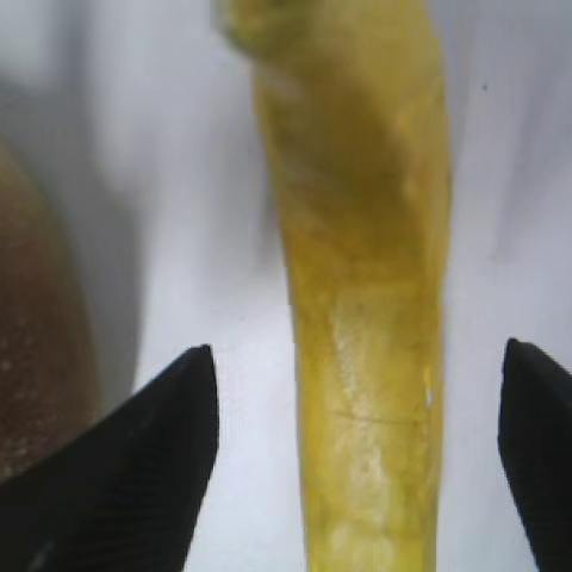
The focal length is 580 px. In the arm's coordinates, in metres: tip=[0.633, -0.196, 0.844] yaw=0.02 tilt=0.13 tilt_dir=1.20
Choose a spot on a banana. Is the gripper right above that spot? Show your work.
Banana: pixel (362, 298)
Going straight down, the gripper lands at: (355, 354)
Error right in the image ≈ 0.001 m
Error up in the image ≈ 0.015 m
Image right, in the arm's axes = (cos(yaw), sin(yaw)) = (cos(0.02), sin(0.02)) = (1.000, 0.020)
Image up, in the arm's axes = (-sin(yaw), cos(yaw)) = (-0.020, 1.000)
Move = error right * image right + error up * image up = 0.001 * (1.000, 0.020) + 0.015 * (-0.020, 1.000) = (0.001, 0.015) m
New position = tip + move = (0.633, -0.196) + (0.001, 0.015) = (0.634, -0.181) m
Distance to move = sqrt(0.001^2 + 0.015^2) = 0.015 m
Lined up (within 0.02 m)? 0.015 < 0.02, so yes
